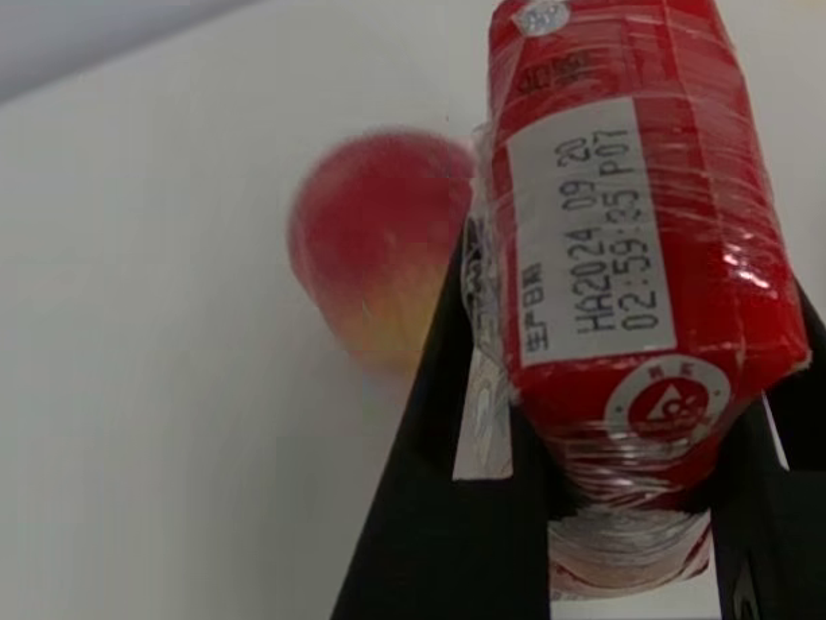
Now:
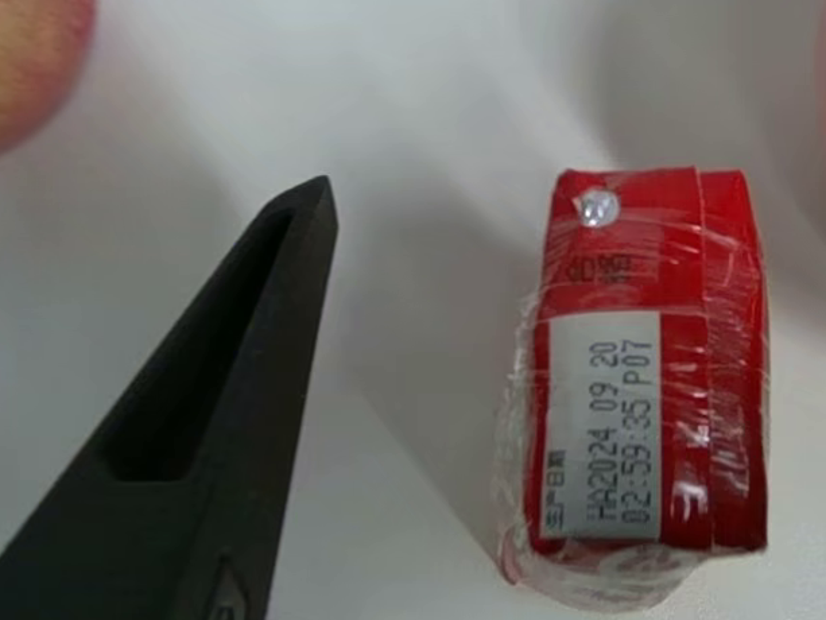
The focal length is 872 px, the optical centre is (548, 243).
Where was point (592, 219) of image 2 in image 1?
moved
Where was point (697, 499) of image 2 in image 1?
moved
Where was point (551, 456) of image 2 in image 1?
moved
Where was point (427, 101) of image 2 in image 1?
hidden
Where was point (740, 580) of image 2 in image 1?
out of view
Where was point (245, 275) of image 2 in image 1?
on the gripper
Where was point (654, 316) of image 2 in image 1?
moved
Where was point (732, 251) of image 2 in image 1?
moved
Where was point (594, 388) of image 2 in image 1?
moved
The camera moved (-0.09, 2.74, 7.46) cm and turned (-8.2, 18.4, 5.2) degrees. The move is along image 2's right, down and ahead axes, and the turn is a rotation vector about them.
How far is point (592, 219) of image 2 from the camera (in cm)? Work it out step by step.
In image 1: it moved, so can't triangulate
Depth by eye ≈ 10.9 cm
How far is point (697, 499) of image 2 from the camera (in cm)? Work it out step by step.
In image 1: it moved, so can't triangulate
Depth by eye ≈ 9.5 cm
